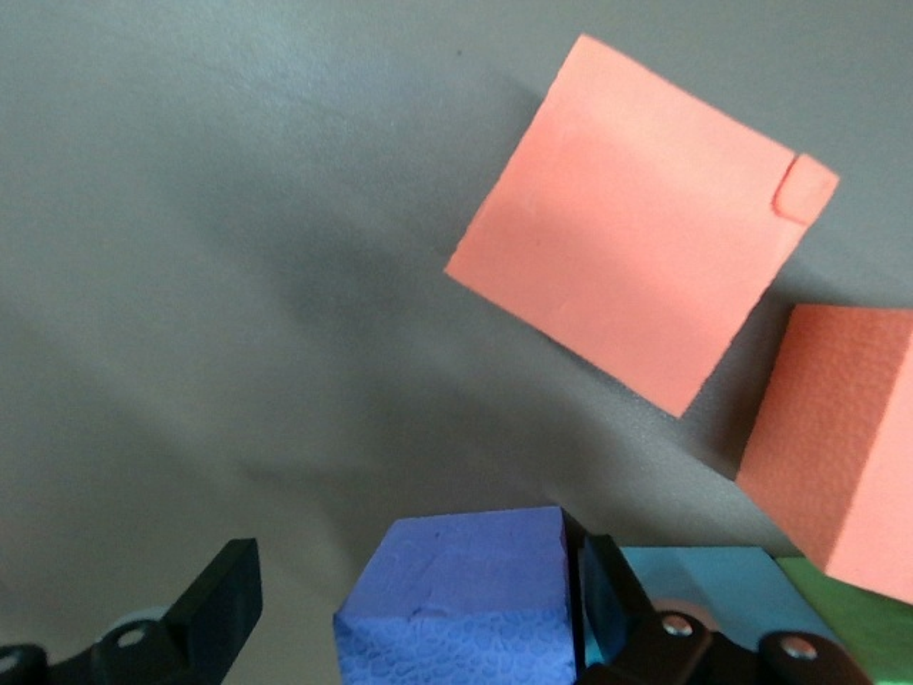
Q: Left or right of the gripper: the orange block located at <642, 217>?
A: right
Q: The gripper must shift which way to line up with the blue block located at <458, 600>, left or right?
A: right
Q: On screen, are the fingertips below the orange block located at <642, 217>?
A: yes
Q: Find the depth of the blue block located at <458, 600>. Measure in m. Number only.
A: 0.138
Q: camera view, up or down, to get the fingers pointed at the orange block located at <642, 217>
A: up
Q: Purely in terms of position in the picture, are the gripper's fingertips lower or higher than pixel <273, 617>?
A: higher
